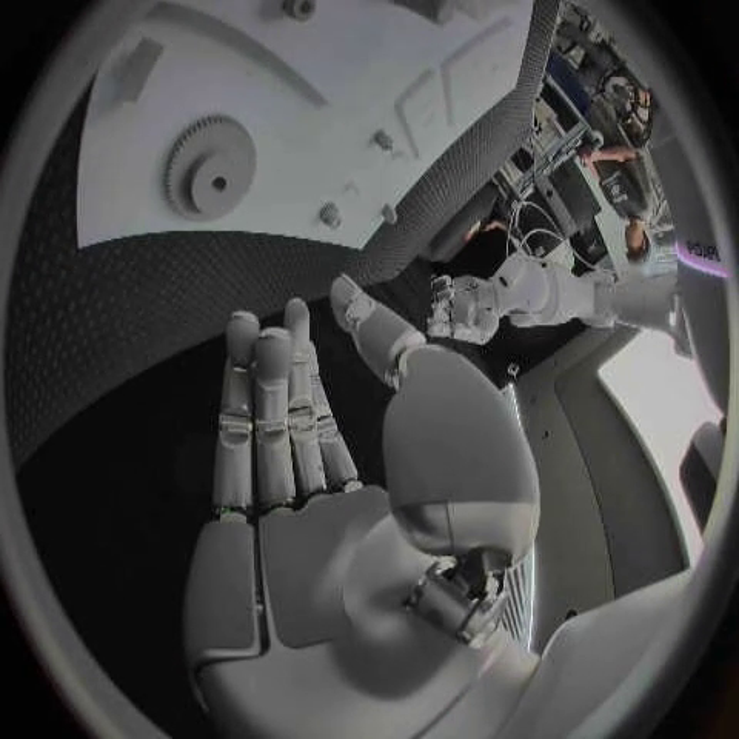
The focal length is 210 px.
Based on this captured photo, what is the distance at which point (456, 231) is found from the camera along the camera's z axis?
1295 millimetres

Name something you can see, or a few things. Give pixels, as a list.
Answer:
- gear (208, 165)

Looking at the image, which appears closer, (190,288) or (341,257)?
(190,288)

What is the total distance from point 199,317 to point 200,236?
96 millimetres

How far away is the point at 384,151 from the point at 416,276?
188.6 centimetres

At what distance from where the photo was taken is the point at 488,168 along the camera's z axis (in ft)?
1.407

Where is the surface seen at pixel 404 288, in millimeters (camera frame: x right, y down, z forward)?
(330, -526, 1638)

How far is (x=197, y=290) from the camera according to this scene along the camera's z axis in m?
0.165

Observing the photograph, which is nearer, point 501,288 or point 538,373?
point 501,288

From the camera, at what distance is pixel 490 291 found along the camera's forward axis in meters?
0.288

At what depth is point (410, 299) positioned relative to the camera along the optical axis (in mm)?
1663

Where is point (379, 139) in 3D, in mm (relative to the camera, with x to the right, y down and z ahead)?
(16, -190, 164)

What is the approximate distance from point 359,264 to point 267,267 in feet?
0.835

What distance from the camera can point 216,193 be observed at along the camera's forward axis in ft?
0.304

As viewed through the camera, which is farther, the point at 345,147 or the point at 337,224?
the point at 337,224

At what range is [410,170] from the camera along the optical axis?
25.5 centimetres

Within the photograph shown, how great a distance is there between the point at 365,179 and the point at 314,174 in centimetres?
8.2

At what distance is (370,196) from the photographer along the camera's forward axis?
10.04 inches
